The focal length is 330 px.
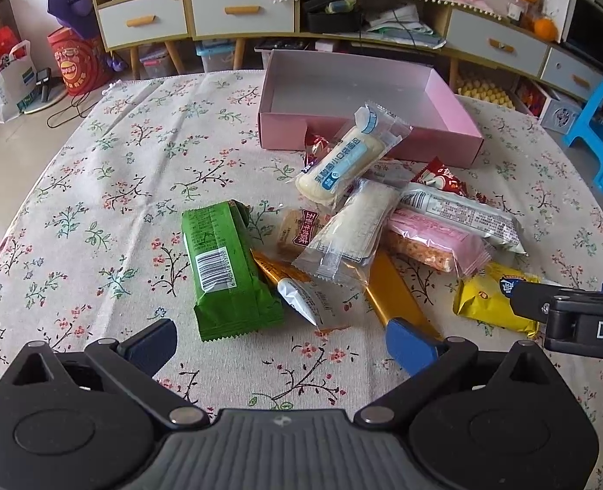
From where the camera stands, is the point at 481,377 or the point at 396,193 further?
the point at 396,193

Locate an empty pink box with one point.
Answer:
[415, 140]

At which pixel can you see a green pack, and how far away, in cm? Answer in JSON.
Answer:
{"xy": [223, 272], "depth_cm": 19.6}

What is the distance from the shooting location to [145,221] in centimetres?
27.2

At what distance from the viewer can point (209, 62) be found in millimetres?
1084

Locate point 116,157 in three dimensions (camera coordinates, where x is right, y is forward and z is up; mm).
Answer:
(-217, 328, 104)

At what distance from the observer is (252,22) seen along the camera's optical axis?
92.4 centimetres

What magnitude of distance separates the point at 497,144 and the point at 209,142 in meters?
0.39

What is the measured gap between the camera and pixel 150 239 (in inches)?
10.29

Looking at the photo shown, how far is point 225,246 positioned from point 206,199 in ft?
0.32

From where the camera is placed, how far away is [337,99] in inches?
16.06

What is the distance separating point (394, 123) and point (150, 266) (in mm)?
250

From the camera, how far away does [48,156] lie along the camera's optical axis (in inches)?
34.63

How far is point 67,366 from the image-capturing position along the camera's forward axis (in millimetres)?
73

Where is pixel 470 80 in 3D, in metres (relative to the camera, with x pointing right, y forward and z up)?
(0.748, 1.145, 0.711)

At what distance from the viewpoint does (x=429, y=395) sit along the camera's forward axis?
0.224 ft

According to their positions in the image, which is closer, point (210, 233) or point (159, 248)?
point (210, 233)

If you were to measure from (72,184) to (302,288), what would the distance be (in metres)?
0.30

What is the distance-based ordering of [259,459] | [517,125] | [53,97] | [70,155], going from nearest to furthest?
[259,459]
[70,155]
[517,125]
[53,97]

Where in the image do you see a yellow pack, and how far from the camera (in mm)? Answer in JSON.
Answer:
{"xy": [488, 302], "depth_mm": 217}
